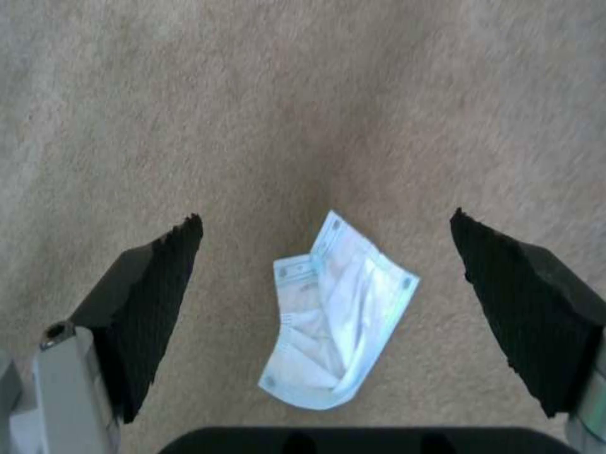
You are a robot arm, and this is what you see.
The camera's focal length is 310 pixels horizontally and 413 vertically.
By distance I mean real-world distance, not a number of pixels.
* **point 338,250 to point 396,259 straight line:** 5.0 cm
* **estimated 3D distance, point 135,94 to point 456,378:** 43.6 cm
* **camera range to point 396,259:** 26.8 cm
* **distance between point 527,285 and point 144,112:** 42.3 cm
